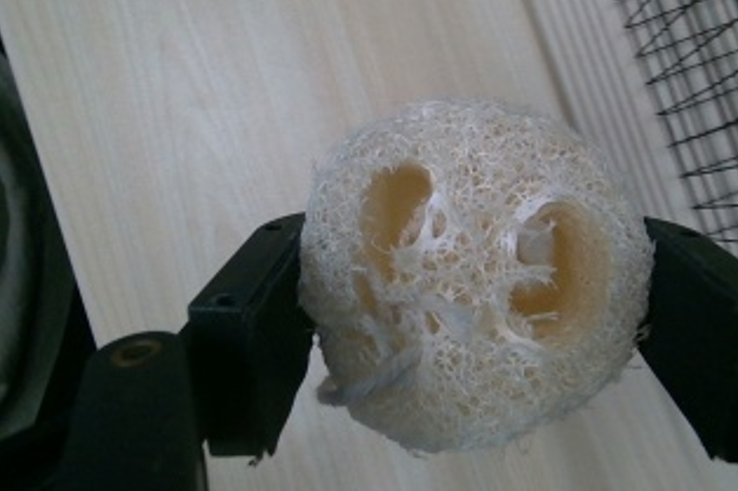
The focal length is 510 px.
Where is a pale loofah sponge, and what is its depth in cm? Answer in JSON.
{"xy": [475, 247], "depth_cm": 7.9}
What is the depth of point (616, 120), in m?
0.212
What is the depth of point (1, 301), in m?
0.289
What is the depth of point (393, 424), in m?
0.081
